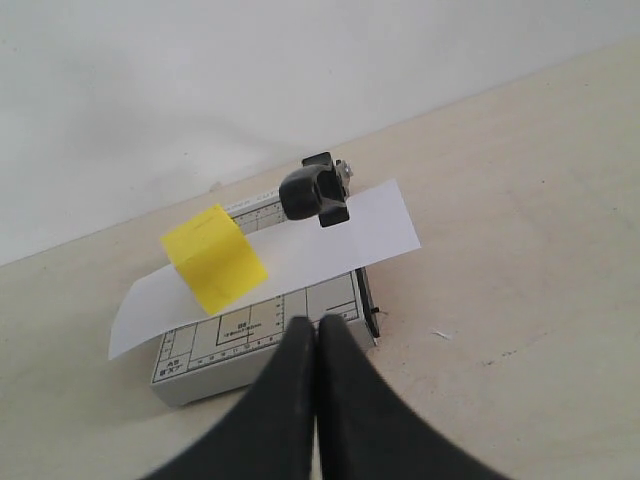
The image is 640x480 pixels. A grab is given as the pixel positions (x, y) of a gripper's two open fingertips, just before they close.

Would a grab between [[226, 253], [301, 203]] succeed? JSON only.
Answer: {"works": false, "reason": "finger_hits_object"}

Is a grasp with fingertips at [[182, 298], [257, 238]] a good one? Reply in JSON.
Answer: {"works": true}

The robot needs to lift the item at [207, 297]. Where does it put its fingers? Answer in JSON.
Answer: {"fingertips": [[173, 284], [253, 232]]}

